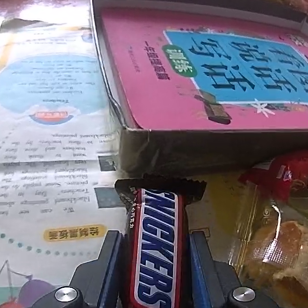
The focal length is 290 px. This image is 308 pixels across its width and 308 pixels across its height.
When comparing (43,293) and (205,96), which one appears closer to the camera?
(43,293)

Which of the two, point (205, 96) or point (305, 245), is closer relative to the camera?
point (305, 245)

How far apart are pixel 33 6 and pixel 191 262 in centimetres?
34.7

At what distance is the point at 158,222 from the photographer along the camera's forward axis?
11.2 cm

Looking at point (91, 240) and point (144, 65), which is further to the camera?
point (144, 65)

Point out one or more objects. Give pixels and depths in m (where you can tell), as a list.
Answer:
- shallow box (211,149): 0.147 m
- clear-wrapped cake (290,257)

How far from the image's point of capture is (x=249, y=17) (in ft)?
1.090

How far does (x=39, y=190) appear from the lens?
0.144 metres

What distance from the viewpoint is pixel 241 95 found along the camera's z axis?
21.4 cm

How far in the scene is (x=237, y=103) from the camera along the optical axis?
206 mm

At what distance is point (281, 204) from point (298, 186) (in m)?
0.018

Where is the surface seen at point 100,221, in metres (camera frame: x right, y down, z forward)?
(-0.027, 0.033, 0.139)

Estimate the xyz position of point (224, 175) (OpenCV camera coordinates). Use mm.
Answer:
(42, 13, 171)

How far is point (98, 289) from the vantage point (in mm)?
77

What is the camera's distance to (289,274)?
107 millimetres

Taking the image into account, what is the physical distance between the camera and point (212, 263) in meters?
0.092

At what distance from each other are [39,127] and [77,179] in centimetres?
4.8

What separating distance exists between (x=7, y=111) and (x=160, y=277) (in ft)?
0.492
